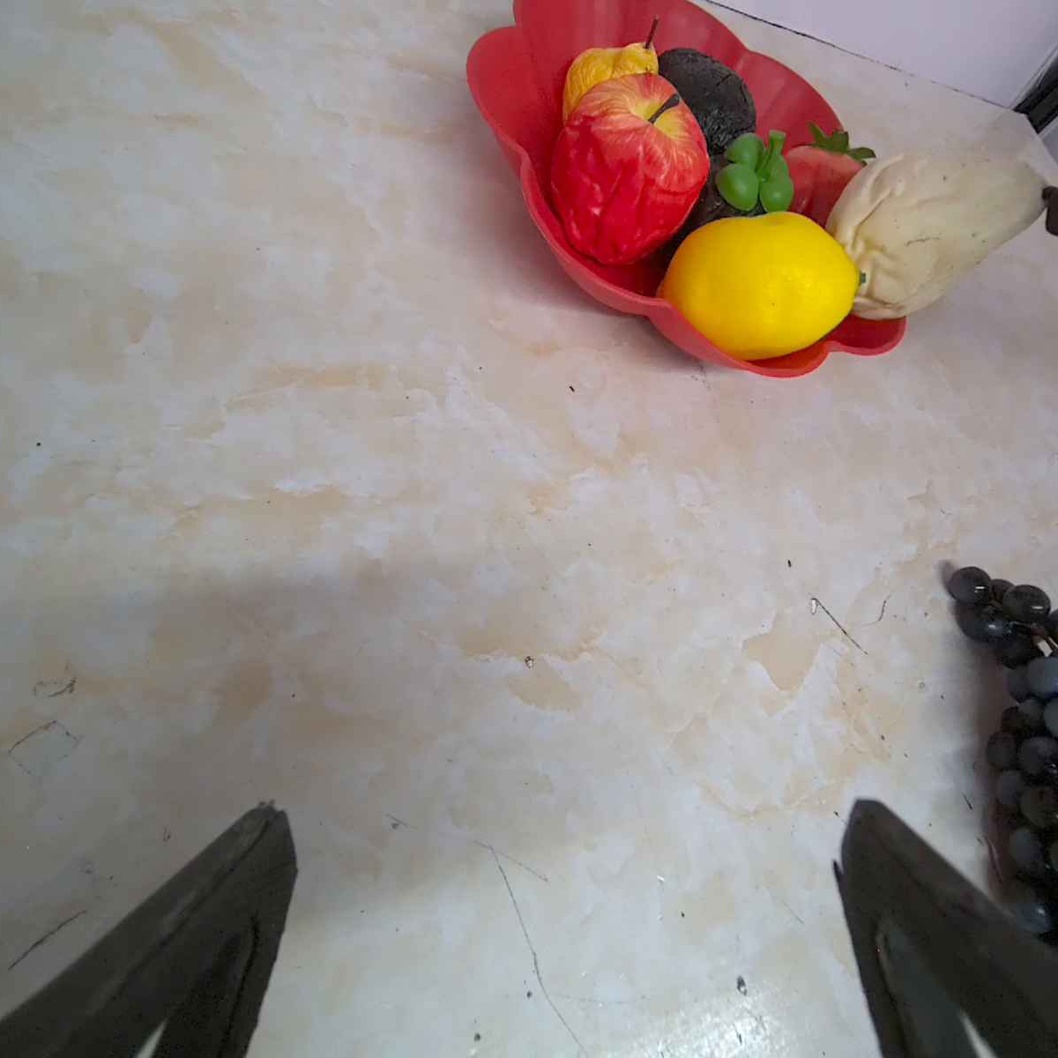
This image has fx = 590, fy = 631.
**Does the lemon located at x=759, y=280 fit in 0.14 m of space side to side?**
yes

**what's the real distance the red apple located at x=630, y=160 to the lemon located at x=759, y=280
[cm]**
7.6 cm

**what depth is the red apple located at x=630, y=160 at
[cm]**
25.8 cm

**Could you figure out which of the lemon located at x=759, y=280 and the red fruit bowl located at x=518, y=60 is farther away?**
the red fruit bowl

